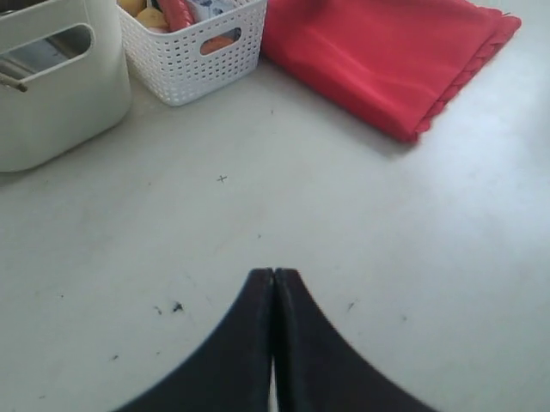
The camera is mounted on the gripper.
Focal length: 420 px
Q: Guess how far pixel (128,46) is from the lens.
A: Roughly 43.7 cm.
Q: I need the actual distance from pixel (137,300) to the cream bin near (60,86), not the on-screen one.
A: Around 18.3 cm, point to point.
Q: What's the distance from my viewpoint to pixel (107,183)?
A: It's roughly 37.9 cm from the lens.
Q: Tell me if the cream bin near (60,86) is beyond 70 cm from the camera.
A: no
